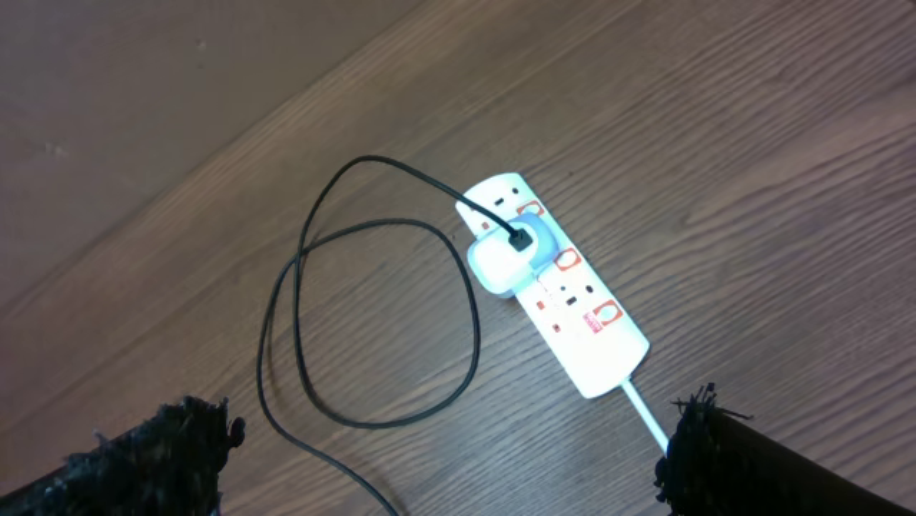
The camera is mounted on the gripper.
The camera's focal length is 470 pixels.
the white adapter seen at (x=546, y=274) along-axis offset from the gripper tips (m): 0.271
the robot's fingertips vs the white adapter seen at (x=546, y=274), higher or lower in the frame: lower
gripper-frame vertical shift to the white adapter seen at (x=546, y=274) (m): 0.101 down
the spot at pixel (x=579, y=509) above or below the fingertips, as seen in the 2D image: below
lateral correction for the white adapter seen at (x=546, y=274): right
